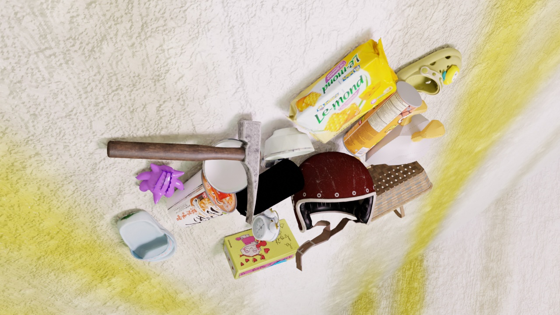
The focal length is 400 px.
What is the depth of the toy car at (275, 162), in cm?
101.0
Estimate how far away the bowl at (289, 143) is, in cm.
91.9
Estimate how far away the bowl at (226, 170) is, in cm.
88.0
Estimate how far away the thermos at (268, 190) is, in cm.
101.5
